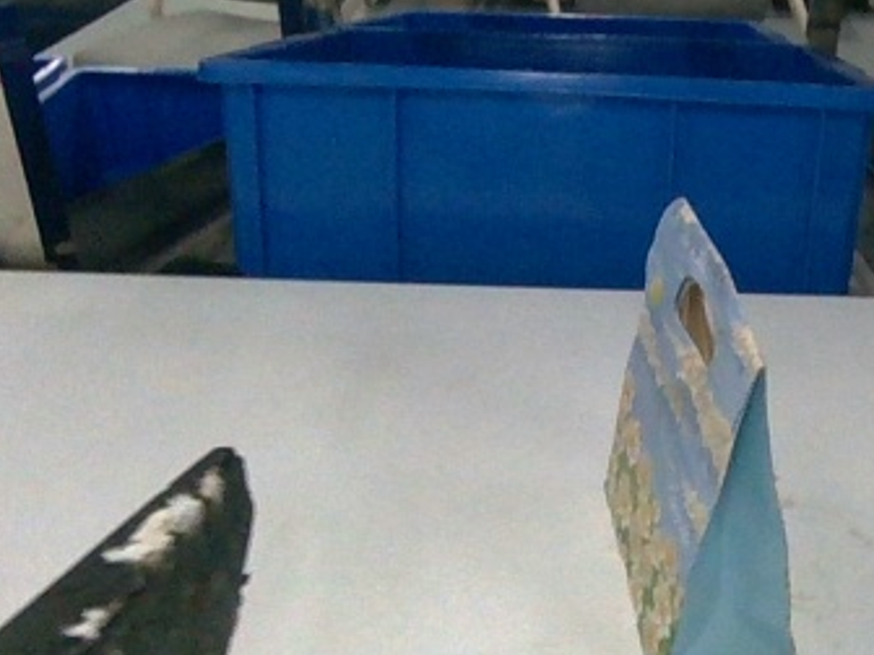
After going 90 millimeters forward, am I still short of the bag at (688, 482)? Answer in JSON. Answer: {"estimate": true}
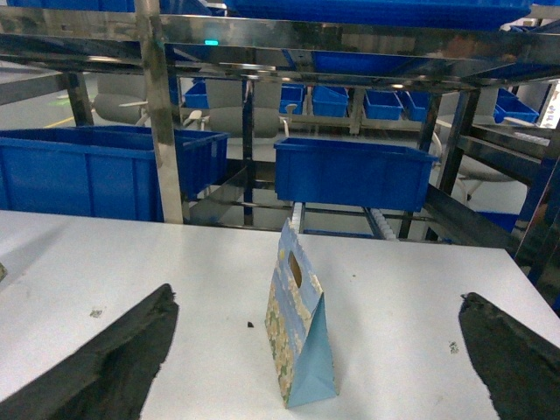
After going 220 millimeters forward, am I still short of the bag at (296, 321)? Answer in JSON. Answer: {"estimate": false}
